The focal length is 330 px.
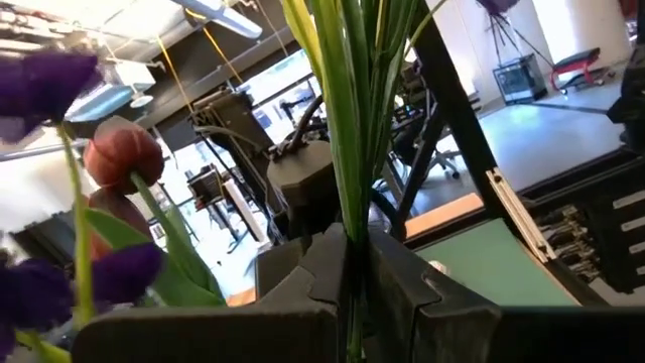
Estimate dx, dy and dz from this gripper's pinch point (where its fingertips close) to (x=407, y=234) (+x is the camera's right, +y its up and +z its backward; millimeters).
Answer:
(148, -77, -522)

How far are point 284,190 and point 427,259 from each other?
1.285 feet

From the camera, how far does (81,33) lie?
371.5cm

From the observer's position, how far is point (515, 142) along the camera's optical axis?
2.89 metres

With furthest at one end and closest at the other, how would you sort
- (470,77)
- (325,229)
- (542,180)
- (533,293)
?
(470,77), (542,180), (533,293), (325,229)

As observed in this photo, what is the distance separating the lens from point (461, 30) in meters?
3.98

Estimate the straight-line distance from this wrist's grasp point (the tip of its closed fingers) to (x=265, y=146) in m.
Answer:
0.29

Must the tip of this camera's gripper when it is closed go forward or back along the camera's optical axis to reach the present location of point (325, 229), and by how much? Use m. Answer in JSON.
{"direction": "forward", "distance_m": 0.143}

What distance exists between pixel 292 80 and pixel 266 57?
1.530 feet

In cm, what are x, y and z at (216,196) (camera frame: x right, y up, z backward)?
(-145.1, -15.0, -431.8)

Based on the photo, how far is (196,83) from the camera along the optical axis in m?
4.34

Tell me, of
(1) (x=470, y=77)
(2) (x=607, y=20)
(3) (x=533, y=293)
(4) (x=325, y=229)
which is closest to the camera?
(4) (x=325, y=229)

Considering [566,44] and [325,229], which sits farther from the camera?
[566,44]

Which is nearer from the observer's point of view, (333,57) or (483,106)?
(333,57)

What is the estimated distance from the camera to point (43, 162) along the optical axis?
406.7 centimetres

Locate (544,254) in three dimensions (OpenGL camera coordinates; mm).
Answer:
(293, -93, -433)

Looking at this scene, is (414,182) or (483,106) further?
(483,106)

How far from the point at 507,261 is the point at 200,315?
1.670ft

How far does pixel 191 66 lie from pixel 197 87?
276mm

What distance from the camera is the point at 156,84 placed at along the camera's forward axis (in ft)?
14.34

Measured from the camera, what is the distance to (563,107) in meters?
3.08

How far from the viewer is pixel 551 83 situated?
3.58 m

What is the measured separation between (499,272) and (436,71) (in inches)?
11.83

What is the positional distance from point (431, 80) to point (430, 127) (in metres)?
0.07

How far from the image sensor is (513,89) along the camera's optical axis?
3883mm

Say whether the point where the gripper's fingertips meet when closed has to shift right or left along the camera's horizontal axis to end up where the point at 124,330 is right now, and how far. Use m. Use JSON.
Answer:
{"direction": "left", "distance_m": 0.032}

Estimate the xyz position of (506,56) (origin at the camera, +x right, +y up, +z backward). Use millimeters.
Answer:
(2189, 1549, -3921)
